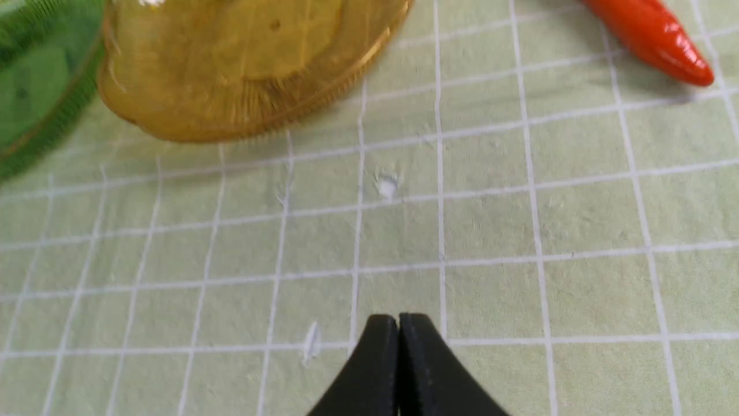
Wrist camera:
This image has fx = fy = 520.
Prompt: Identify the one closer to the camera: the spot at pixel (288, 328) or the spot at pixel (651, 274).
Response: the spot at pixel (651, 274)

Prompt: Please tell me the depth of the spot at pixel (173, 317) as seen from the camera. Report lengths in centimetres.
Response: approximately 31.0 centimetres

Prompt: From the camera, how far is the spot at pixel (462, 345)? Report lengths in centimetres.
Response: approximately 25.2 centimetres

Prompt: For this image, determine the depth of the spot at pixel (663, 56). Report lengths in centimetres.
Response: approximately 26.4 centimetres

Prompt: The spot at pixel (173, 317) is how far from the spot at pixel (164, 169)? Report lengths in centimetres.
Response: approximately 10.9 centimetres

